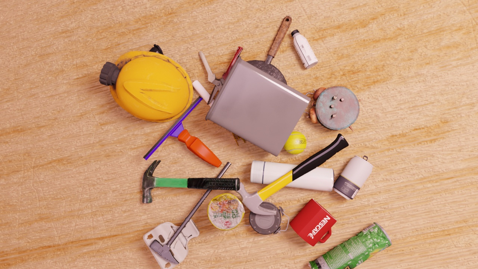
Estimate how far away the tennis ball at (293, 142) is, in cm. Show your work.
Opposite edges: (301, 133), (290, 153)
True size parallel to the image plane ≈ 6.6 cm
Size in pixels = √((301 − 290)² + (153 − 133)²) = 23 px
Focal length ≈ 340 px
Depth = focal length × true size ÷ size in pixels = 340 × 6.6 ÷ 23 = 97.6 cm
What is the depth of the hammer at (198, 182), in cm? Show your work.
Opposite edges: (142, 192), (239, 179)
True size parallel to the image plane ≈ 28.1 cm
Size in pixels = √((239 − 142)² + (192 − 179)²) = 98 px
Depth = focal length × true size ÷ size in pixels = 340 × 28.1 ÷ 98 = 97.5 cm
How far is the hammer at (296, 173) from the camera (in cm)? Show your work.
Opposite edges: (242, 199), (348, 145)
True size parallel to the image plane ≈ 31.9 cm
Size in pixels = √((348 − 242)² + (199 − 145)²) = 119 px
Depth = focal length × true size ÷ size in pixels = 340 × 31.9 ÷ 119 = 91.1 cm
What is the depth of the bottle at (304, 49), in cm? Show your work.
Opposite edges: (293, 30), (312, 66)
True size parallel to the image plane ≈ 11.9 cm
Size in pixels = √((312 − 293)² + (66 − 30)²) = 41 px
Depth = focal length × true size ÷ size in pixels = 340 × 11.9 ÷ 41 = 98.7 cm
